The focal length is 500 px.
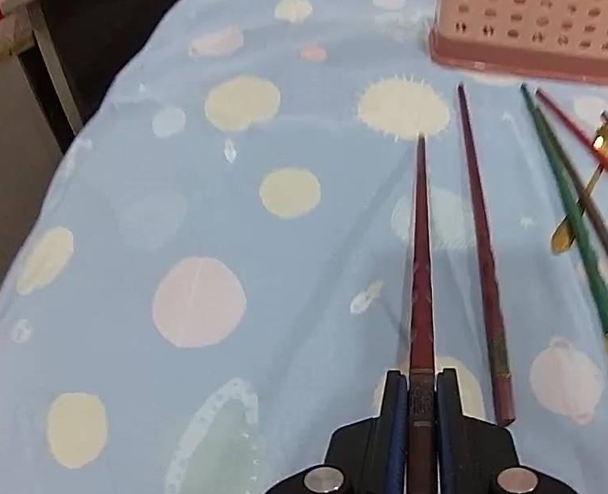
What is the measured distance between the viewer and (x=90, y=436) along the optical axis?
191 millimetres

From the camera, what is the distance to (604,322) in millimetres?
200

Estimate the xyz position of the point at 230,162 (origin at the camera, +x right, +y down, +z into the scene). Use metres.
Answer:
(-0.045, -0.049, 0.290)

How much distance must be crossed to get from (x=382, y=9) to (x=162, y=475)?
395mm

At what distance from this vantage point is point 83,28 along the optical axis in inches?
21.96

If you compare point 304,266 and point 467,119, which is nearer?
point 304,266

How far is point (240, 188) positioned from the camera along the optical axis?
0.904 feet

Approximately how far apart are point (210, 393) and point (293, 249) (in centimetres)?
8.3

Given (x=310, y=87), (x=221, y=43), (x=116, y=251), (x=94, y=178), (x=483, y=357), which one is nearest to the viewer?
(x=483, y=357)

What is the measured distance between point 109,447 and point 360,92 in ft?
0.856

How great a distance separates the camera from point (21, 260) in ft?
0.880

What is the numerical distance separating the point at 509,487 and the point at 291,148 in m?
0.252

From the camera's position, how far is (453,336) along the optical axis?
21.0 centimetres

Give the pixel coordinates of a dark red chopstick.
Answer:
(420,248)

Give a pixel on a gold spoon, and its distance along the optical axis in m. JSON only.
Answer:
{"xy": [589, 183], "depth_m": 0.258}

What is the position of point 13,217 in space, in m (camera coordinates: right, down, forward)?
(-0.445, -0.045, 0.653)

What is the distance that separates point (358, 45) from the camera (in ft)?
1.194

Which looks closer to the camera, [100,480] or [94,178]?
[100,480]

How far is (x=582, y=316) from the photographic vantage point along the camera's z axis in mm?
207
